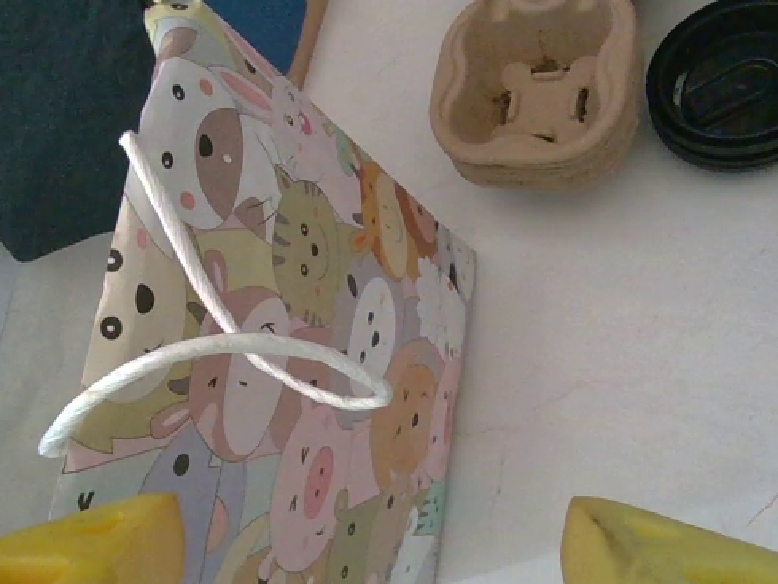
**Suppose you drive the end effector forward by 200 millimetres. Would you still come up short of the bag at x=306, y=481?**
No

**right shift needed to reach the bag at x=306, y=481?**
No

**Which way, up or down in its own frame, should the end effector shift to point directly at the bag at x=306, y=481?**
Down

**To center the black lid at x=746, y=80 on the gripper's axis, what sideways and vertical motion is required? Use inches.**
Right by 7.8 inches, up by 1.2 inches

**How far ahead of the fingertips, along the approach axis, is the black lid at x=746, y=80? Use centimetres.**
About 27.7 centimetres

